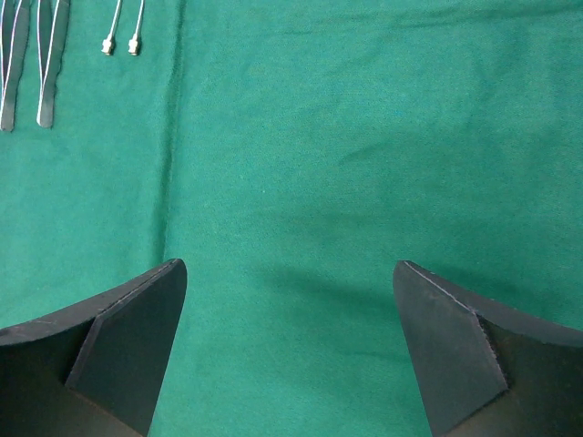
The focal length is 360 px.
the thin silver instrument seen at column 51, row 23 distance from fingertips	26.3 centimeters
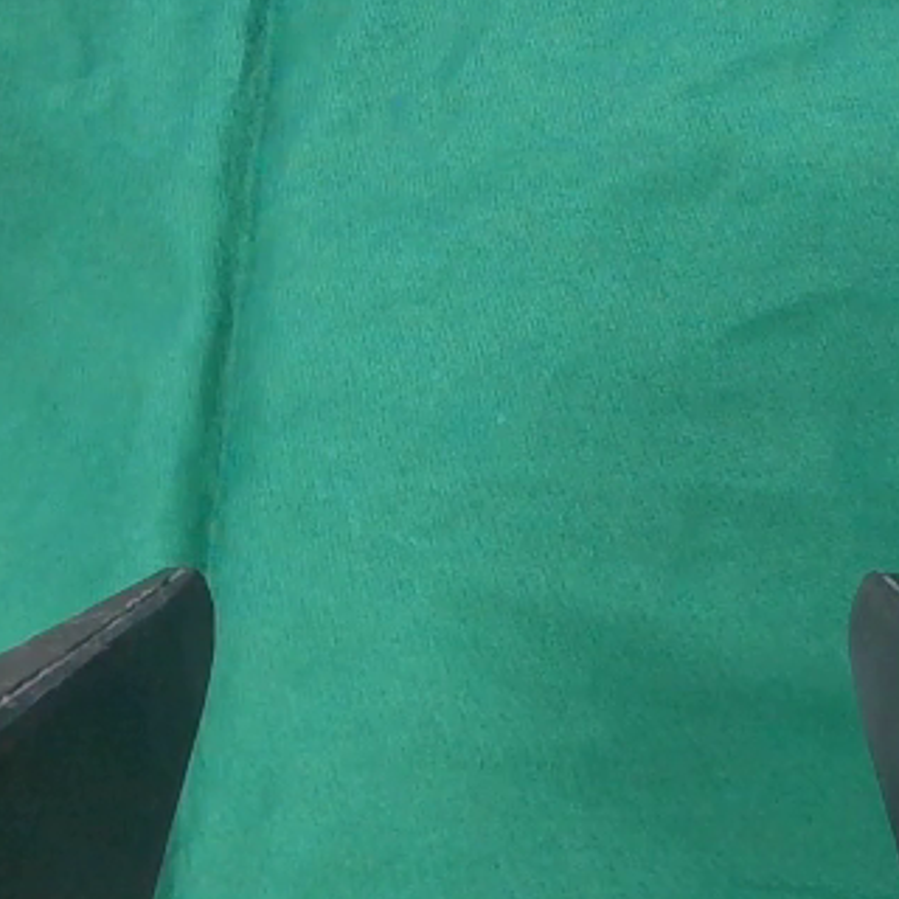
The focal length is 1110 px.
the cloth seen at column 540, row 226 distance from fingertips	10.5 centimeters
